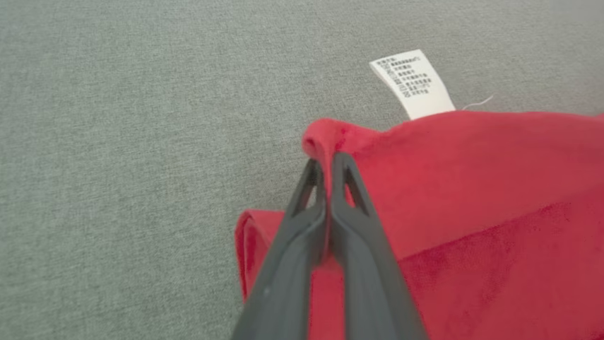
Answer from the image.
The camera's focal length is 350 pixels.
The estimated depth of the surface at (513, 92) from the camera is 9.7 inches.
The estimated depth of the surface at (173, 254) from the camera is 6.5 inches.
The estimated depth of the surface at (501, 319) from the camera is 6.6 inches.
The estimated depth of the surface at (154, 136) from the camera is 7.6 inches.
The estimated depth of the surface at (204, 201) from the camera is 7.0 inches.
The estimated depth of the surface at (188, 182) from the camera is 7.1 inches.
